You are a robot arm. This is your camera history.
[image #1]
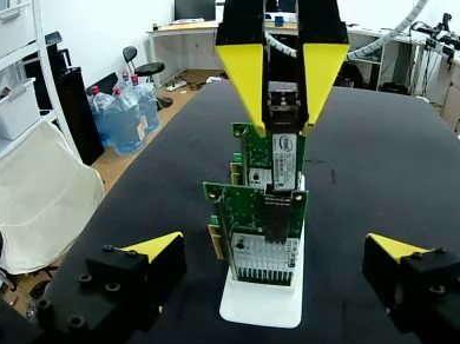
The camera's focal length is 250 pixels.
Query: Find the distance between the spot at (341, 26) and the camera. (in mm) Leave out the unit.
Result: 97
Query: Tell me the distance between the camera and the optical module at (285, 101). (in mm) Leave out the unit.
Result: 109
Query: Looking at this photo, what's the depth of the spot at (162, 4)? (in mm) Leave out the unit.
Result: 2532
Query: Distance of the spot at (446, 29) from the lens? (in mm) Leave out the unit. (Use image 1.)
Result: 1237
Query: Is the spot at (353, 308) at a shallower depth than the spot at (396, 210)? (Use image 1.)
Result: Yes
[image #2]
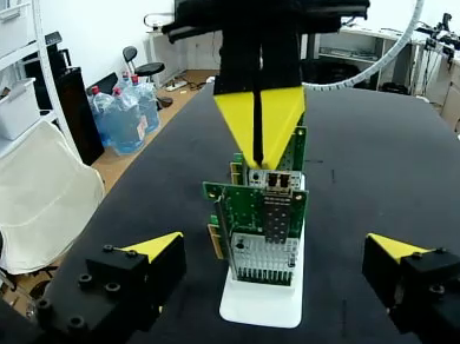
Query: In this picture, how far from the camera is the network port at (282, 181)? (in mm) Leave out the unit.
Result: 135
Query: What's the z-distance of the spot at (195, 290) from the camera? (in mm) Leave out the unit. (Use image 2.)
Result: 247
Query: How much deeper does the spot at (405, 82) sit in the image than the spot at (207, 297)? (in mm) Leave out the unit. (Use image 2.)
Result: 1849
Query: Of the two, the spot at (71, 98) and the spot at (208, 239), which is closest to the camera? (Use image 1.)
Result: spot at (208, 239)
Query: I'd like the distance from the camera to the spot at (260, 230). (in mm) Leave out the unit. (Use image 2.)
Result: 172
